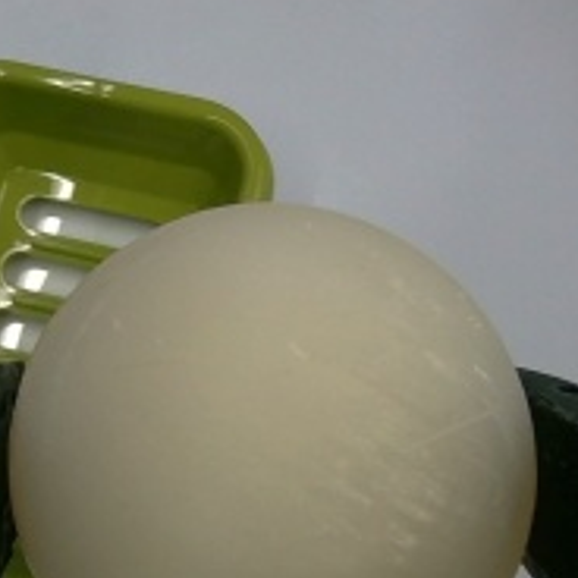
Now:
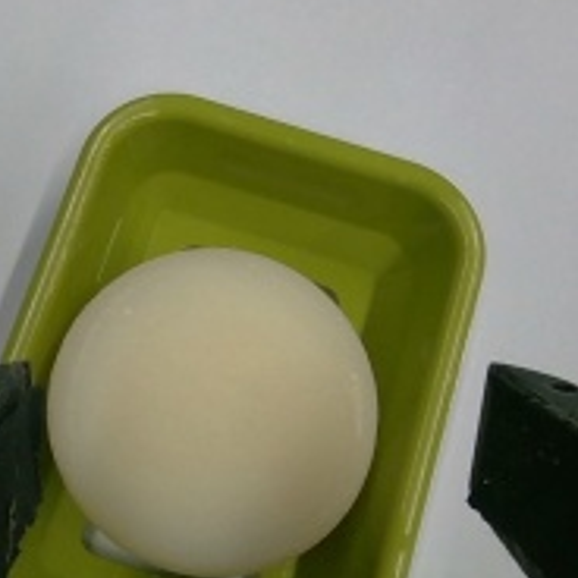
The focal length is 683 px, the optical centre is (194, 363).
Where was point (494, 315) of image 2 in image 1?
hidden
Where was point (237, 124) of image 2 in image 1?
[48, 83]
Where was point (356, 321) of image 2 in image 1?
hidden
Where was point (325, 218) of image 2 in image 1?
[146, 161]
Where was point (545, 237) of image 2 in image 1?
[363, 163]
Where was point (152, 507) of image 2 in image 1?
out of view
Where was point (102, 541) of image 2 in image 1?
out of view
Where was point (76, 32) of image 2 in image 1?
out of view
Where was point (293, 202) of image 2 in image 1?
[117, 150]
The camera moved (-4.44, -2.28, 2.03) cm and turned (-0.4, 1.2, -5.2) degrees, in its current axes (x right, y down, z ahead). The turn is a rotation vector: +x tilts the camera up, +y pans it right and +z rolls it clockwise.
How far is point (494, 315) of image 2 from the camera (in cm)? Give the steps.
Same point in image 1: hidden, so can't triangulate
Depth by eye ≈ 18.2 cm
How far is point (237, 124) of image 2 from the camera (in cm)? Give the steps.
Same point in image 1: (48, 83)
Lens distortion: small
Without the rotation = (48, 83) rotated by (0.4, -1.2, 5.2) degrees = (59, 63)
Shift in x = 59 − 237 = -178 px
Pixels from centre = 59 − 194 = -135 px
Depth = (focal length × move right − pixels from centre × move ahead) ÷ shift = (683 × (-4.44) − (-135) × 2.03) ÷ (-178) = (-3032.52 − (-274.05)) ÷ (-178) = -2758.47 ÷ (-178) = 15.5 cm
